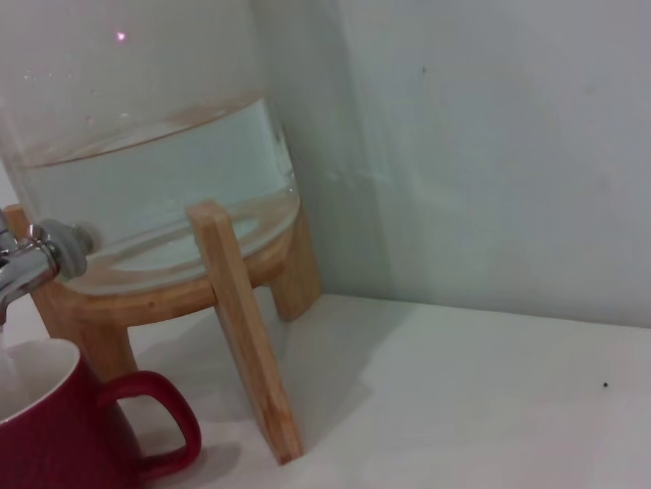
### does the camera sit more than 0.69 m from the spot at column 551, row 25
No

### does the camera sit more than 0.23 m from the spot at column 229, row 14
Yes

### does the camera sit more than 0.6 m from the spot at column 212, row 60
No

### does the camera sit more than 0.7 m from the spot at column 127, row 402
No

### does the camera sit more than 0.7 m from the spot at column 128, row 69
No

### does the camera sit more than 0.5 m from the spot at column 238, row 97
No

